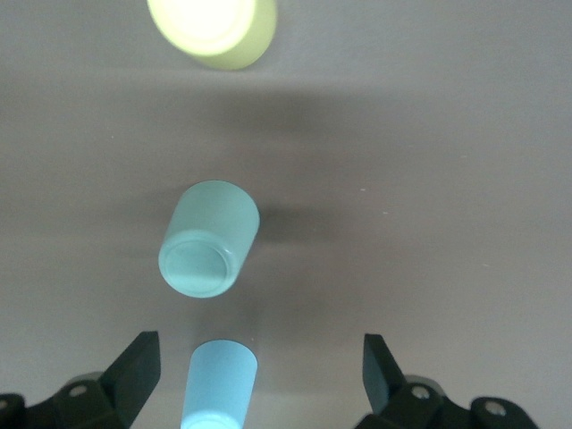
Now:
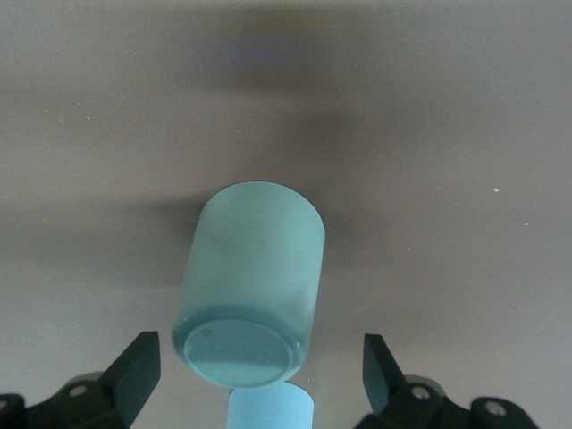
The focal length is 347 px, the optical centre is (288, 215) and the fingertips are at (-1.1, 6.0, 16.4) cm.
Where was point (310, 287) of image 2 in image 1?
[245, 238]
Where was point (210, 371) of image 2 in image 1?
[179, 281]
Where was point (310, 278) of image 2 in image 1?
[245, 233]
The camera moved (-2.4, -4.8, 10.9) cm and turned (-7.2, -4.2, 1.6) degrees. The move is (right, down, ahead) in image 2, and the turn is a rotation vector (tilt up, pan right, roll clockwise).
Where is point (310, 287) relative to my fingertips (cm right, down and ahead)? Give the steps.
In image 1: (245, 238)
Lens distortion: small
Corrected for the turn = (245, 238) rotated by (7.2, 4.2, -1.6) degrees = (271, 195)
Disparity in y = 195 - 287 = -92 px
Pixels from centre = 195 - 215 = -20 px
Depth = (focal length × move down - pixels from centre × move ahead) / disparity = (347 × (-4.8) - (-20) × 10.9) / (-92) = (-1665.6 - (-218)) / (-92) = -1447.6 / (-92) = 15.7 cm
Right of the camera = (x - centre x) × depth / focal length = (310 - 288) × 15.7 / 347 = 1.0 cm
Down from the camera = (y - centre y) × depth / focal length = (287 - 215) × 15.7 / 347 = 3.3 cm
Offset = (right, down, depth) - fingertips = (1.0, 3.3, 15.7) - (-1.1, 6.0, 16.4) = (2.1, -2.7, -0.7) cm
Between the fingers? no
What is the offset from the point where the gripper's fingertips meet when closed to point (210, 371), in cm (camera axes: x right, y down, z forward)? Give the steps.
In image 1: (179, 281)
Lens distortion: small
Corrected for the turn = (179, 281) rotated by (7.2, 4.2, -1.6) degrees = (209, 238)
Disparity in y = 238 - 371 = -133 px
Pixels from centre = 238 - 215 = 23 px
Depth = (focal length × move down - pixels from centre × move ahead) / disparity = (347 × (-4.8) - 23 × 10.9) / (-133) = (-1665.6 - 250.7) / (-133) = -1916.3 / (-133) = 14.4 cm
Right of the camera = (x - centre x) × depth / focal length = (210 - 288) × 14.4 / 347 = -3.2 cm
Down from the camera = (y - centre y) × depth / focal length = (371 - 215) × 14.4 / 347 = 6.5 cm
Offset = (right, down, depth) - fingertips = (-3.2, 6.5, 14.4) - (-1.1, 6.0, 16.4) = (-2.1, 0.5, -2.0) cm
Between the fingers? maybe
